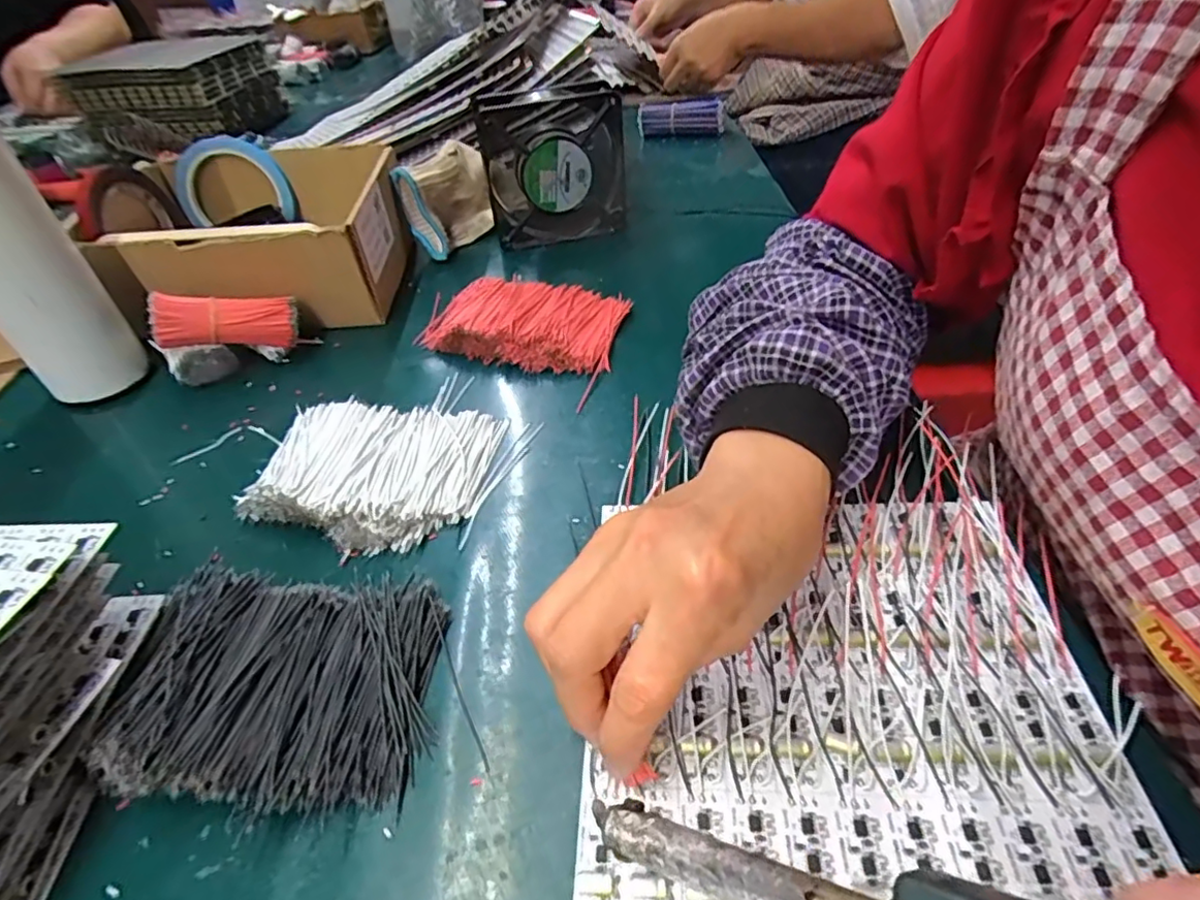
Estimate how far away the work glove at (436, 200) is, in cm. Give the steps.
Edges: (400, 165), (447, 259)
True size ≈ 9.6 cm
Size in the image = sqrt((447 - 400)^2 + (259 - 165)^2) = 105 px
Focal length ≈ 610 px
Distance from the camera = focal length * true size / size in the image = 610 * 9.6 / 105 = 55.8 cm
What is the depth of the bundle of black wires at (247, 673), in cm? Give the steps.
Edges: (92, 737), (428, 737)
True size ≈ 14.2 cm
Size in the image = 428 - 92 = 336 px
Distance from the camera = focal length * true size / size in the image = 610 * 14.2 / 336 = 25.8 cm
